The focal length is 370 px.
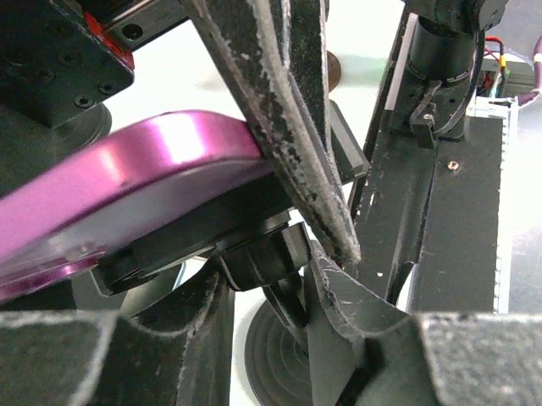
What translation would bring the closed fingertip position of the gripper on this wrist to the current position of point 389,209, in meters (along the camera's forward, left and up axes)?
(0.180, -0.106, 0.012)

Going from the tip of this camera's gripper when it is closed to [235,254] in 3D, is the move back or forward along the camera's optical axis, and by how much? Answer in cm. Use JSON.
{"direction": "back", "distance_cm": 4.9}

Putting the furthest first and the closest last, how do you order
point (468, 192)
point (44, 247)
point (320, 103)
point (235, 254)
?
point (468, 192)
point (235, 254)
point (320, 103)
point (44, 247)

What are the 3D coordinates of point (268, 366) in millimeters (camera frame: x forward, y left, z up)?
(277, 2, -125)

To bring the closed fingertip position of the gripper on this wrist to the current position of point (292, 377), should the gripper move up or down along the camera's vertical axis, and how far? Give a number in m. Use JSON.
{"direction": "down", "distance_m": 0.113}

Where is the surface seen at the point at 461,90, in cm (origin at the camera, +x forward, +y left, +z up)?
(36.8, -19.7, 11.6)

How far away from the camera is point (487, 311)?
0.270 metres

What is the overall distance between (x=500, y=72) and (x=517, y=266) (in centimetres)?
22.7

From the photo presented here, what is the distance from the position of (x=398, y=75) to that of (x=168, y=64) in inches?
11.69

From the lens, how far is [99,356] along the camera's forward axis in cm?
3.5

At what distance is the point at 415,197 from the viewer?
0.331m

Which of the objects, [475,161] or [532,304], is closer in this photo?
[532,304]

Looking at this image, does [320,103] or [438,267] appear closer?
[320,103]

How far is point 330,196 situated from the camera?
0.072 meters

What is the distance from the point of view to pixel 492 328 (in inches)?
1.27

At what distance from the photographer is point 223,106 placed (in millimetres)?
435

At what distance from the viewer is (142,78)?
1.596 ft

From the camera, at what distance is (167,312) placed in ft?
0.258

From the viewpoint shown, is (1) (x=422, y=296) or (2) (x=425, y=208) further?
(2) (x=425, y=208)

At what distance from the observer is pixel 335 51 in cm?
45.3

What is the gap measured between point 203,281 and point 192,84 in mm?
409

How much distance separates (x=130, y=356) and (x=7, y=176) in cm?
9.7

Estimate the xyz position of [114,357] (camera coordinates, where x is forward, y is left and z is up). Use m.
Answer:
(0.038, 0.016, -0.016)

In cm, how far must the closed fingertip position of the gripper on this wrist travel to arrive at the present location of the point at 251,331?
16.7

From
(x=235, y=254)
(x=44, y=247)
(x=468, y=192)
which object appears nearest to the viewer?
(x=44, y=247)

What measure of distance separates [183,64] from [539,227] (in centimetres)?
44.1

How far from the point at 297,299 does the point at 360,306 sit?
0.035 m
